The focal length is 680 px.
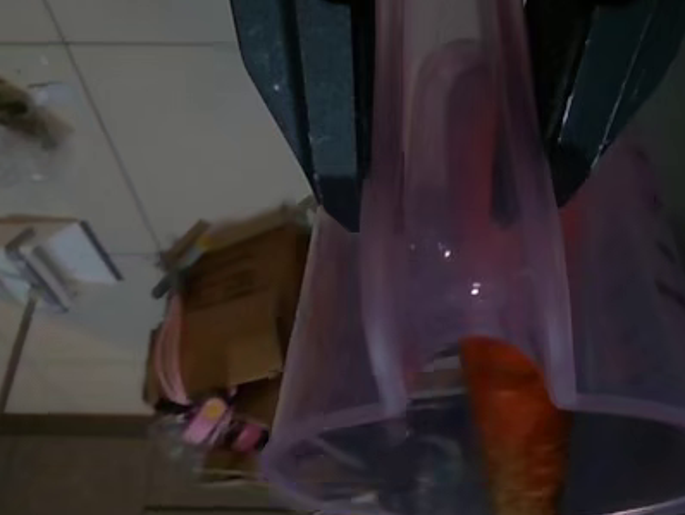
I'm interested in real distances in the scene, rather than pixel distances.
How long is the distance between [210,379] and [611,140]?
1.132 m

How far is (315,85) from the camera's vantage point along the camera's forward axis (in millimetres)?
74

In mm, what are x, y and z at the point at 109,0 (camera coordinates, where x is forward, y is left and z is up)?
(921, 300, 331)

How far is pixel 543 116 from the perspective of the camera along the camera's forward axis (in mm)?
82

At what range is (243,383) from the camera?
113.4cm

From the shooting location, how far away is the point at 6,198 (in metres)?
1.235

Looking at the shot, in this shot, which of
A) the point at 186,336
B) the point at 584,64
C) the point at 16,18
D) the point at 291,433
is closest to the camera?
the point at 584,64

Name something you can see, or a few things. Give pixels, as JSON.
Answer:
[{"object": "see-through pink plastic jug", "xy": [629, 333]}]

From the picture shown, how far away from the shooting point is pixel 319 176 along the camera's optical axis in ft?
0.271

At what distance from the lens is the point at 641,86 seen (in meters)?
0.072

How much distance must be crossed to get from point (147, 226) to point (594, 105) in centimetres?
128.1

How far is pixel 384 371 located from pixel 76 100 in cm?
107.7

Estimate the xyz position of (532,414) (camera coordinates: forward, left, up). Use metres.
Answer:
(0.114, -0.033, -0.027)

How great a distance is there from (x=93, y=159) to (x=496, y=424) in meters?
1.140

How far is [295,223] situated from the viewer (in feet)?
4.047

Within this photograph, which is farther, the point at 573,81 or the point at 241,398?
the point at 241,398

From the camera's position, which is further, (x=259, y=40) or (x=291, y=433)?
(x=291, y=433)

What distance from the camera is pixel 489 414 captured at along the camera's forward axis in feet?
0.387
